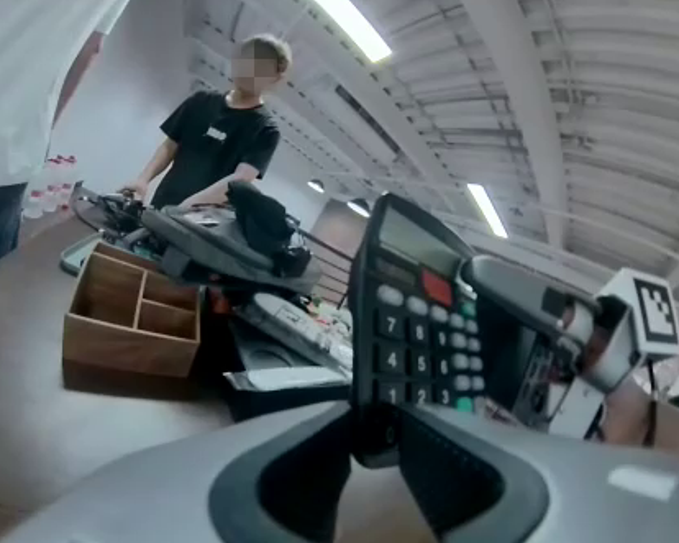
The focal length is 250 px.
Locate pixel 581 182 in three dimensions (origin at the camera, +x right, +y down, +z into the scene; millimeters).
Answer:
(2401, -948, 1772)

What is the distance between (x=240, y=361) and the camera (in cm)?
35.0

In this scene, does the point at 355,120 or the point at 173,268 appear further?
the point at 355,120

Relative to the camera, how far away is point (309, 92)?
3.403 m

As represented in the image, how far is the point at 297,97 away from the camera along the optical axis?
11.582 ft

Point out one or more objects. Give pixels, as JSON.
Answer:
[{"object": "calculator", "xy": [412, 323]}]

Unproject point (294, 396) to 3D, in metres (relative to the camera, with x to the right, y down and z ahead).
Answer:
(-0.071, 0.188, 0.349)

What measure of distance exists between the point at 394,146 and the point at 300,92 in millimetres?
1771

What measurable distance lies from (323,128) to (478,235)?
3248 mm

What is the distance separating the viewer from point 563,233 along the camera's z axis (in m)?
2.424

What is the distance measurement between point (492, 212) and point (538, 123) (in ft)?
4.221

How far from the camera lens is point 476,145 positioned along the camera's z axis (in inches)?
97.04

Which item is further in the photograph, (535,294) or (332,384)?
(332,384)

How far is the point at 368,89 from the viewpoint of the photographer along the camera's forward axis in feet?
8.028

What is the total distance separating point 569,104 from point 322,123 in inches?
138.33

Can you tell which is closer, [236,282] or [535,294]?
[535,294]

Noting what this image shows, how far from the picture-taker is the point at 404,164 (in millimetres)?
3760

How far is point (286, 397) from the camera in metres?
0.337
